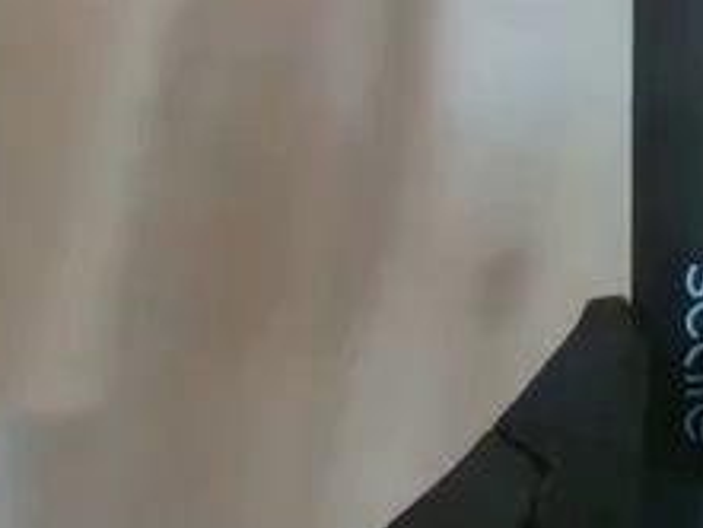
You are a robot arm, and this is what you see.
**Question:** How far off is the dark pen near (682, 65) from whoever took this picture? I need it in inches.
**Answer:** about 3.3 in

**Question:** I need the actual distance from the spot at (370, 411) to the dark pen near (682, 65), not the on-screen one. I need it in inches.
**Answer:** about 3.7 in

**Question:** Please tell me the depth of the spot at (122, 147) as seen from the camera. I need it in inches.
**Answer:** about 6.1 in

